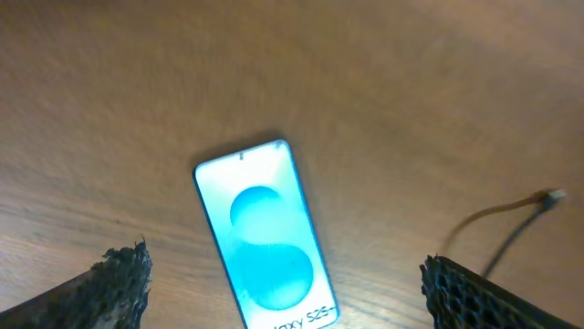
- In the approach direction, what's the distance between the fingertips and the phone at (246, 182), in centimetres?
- Roughly 12.3 cm.
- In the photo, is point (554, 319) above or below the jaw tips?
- Point (554, 319) appears below the jaw tips in the photo.
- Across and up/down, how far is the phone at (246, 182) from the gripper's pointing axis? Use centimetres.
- Go 3.4 cm to the left and 3.7 cm down.
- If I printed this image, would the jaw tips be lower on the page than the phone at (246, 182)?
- Yes.
